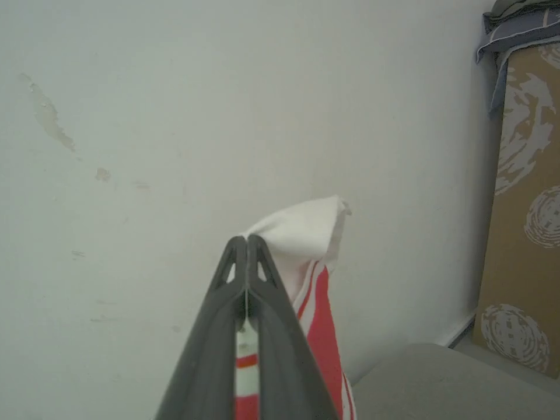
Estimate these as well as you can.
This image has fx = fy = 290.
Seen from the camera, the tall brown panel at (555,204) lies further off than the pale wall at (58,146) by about 49 cm.
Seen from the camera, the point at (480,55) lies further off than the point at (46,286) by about 51 cm.
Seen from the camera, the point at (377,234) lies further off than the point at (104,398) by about 31 cm.
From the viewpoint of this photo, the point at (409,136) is 68 cm away.
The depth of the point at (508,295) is 94 cm.
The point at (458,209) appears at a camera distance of 91 cm.
